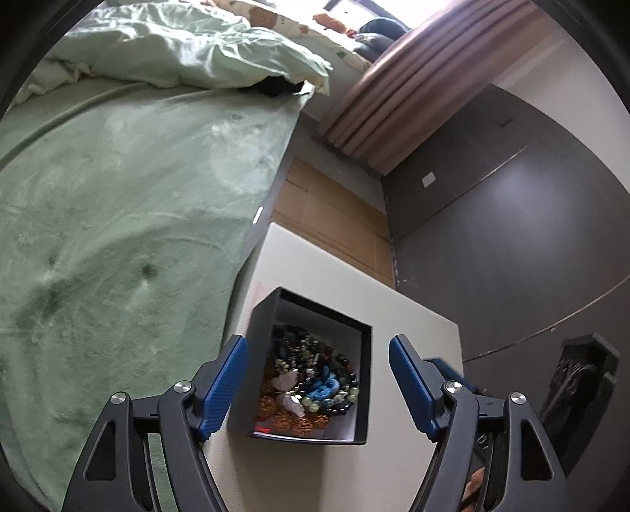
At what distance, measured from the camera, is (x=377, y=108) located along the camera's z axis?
1.141 m

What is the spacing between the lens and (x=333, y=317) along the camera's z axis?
0.208m

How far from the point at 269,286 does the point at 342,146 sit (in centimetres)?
142.3

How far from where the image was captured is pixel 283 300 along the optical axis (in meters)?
0.191

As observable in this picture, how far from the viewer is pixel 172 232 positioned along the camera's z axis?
0.661 feet

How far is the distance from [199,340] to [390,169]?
1653 millimetres

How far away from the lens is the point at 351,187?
1.332 m

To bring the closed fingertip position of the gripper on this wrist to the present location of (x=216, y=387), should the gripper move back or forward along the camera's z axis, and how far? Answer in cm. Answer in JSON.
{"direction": "back", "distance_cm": 5.5}

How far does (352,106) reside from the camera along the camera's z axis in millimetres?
1164

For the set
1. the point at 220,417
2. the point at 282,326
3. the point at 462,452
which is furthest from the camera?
the point at 282,326

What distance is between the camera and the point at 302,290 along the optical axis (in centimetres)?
26.7

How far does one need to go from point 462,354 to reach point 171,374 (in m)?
0.844

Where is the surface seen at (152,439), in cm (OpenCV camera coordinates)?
(-12.4, 12.5, 11.8)

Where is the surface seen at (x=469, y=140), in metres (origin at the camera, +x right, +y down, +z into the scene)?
(0.826, -0.721, 0.972)

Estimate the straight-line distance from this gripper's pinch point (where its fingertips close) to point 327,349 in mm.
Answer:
84

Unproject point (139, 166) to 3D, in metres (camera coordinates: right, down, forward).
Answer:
(-0.205, -0.124, 0.204)

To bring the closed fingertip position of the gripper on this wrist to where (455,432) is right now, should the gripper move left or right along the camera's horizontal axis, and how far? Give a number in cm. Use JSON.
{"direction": "right", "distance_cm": 4.1}

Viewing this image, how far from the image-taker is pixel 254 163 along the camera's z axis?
12.88 inches

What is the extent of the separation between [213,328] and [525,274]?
868 millimetres

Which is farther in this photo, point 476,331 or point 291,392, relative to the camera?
point 476,331

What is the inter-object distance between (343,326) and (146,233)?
204 mm

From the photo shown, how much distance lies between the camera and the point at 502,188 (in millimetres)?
744

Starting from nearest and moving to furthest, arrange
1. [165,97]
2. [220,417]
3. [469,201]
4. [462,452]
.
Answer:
[462,452] < [220,417] < [165,97] < [469,201]

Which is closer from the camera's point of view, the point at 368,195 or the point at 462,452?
the point at 462,452

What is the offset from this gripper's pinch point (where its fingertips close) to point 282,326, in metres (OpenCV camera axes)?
(-0.030, 0.011, 0.076)

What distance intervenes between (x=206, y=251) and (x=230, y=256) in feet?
0.086

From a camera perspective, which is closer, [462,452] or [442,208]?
[462,452]
